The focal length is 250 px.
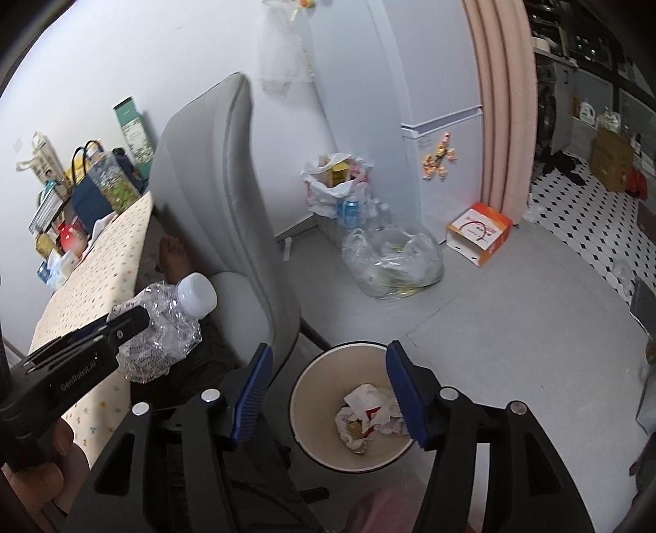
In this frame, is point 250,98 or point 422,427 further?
point 250,98

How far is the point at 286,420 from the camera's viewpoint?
0.773 m

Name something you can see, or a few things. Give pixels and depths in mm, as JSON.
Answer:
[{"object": "trash bin", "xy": [306, 394], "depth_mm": 465}]

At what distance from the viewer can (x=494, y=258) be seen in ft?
3.065

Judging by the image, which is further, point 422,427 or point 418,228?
point 418,228

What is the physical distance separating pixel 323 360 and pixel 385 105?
760mm

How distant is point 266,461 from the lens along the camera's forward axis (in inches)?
11.21

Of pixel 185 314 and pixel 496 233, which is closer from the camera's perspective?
pixel 185 314

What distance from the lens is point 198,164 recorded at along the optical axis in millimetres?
470

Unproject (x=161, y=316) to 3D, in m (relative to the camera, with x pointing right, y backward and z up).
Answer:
(-0.132, -0.168, -0.028)

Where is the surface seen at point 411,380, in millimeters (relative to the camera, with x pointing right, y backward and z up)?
(30, -83, -36)

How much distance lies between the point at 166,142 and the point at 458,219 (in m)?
1.127

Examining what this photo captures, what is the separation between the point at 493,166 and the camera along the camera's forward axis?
33.84 inches

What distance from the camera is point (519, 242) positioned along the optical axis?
0.935 m

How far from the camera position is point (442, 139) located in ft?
2.289

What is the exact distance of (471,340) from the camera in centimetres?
77.0

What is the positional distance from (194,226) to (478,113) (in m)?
1.092

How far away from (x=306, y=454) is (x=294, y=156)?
3.800 ft
